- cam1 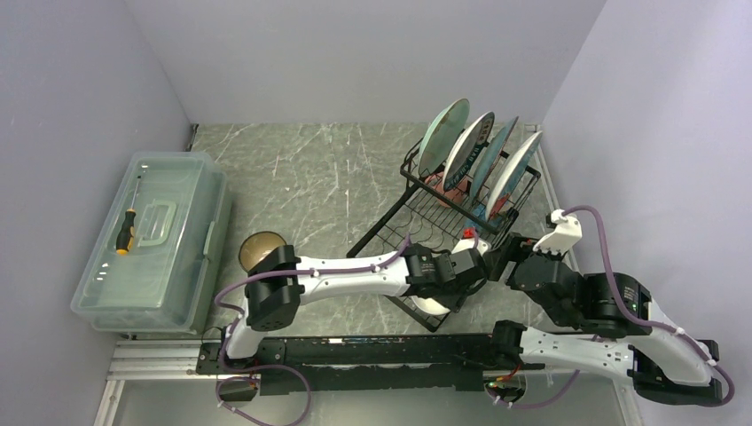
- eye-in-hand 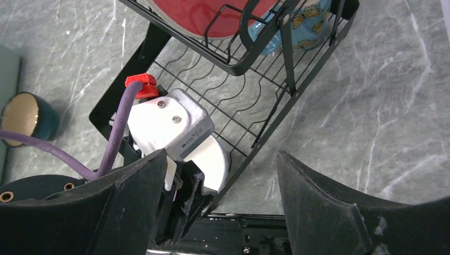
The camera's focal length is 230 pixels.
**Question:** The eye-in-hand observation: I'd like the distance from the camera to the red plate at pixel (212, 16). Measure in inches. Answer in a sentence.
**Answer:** The z-distance from the camera to the red plate at pixel (212, 16) is 6.4 in.

